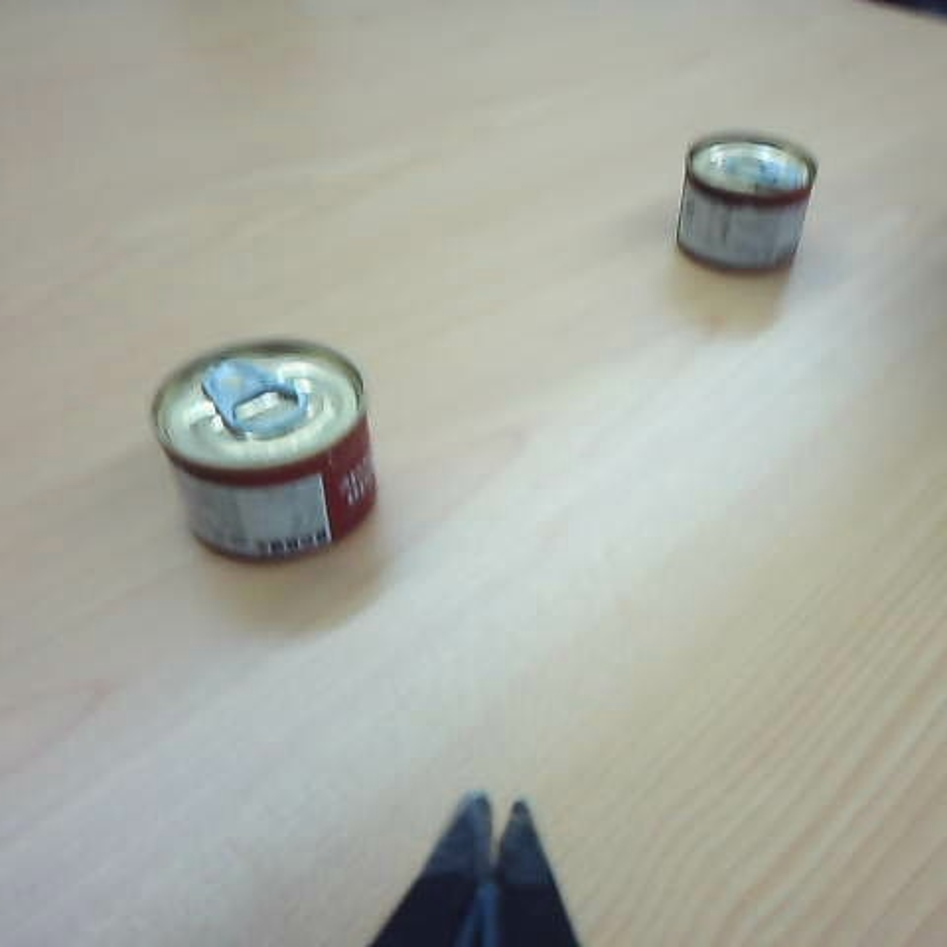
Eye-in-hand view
Along the line the hand is pointing, how far ahead of the fingertips does the gold lid @ column 255, row 405 lie (millimeters)? Roughly is fine. Answer in JSON.
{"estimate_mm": 153}
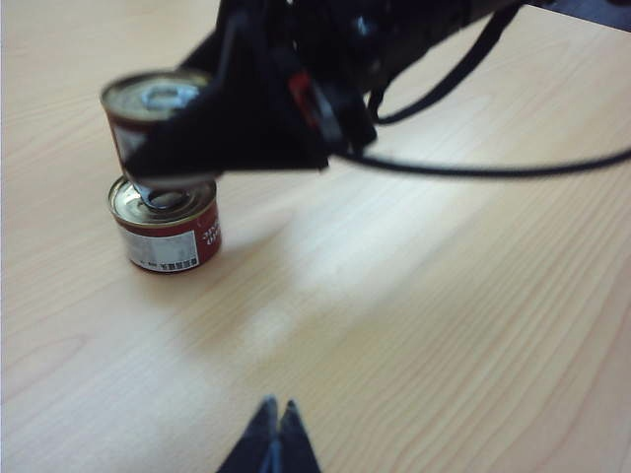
Along the line the hand is pointing, how far ahead of the fingertips does the gold lid @ column 128, row 207 lie (millimeters)? Roughly is fine. Answer in JSON.
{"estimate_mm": 142}
